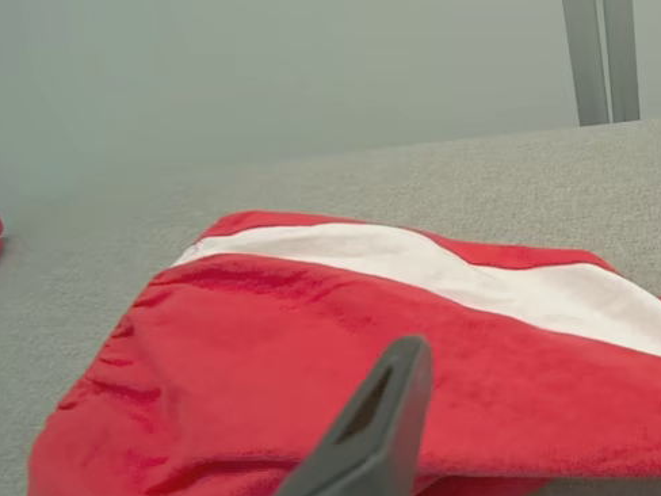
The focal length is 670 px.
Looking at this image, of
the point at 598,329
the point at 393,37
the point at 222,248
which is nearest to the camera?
the point at 598,329

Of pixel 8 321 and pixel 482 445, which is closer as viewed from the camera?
pixel 482 445

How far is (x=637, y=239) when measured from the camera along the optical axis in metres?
0.315

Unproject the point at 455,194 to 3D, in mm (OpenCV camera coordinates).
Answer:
(78, -34, 424)

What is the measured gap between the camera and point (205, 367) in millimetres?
229

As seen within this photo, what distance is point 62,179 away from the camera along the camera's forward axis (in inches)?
43.85

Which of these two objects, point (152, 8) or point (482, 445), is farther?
point (152, 8)

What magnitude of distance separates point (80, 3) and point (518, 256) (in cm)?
83.4

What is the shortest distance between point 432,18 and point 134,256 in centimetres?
47.0

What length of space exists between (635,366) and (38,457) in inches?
7.32

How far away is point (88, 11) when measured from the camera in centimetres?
95.2

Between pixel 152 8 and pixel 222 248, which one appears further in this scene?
pixel 152 8

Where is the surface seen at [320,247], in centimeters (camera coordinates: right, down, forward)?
(-0.3, 0.0, 26.6)

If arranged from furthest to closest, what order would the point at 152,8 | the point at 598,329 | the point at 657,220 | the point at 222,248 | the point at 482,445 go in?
1. the point at 152,8
2. the point at 657,220
3. the point at 222,248
4. the point at 598,329
5. the point at 482,445

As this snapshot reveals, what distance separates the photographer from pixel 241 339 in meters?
0.239

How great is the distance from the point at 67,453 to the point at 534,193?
27.4cm

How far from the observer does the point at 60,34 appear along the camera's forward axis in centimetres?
98.5

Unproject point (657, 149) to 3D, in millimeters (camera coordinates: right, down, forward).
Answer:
(207, -66, 402)

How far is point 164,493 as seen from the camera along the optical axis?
0.212 meters

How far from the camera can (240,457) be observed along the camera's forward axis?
203 mm

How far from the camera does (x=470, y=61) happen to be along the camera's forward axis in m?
0.794

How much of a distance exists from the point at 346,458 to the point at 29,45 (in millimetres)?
1038

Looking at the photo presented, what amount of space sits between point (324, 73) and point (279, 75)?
2.29 inches
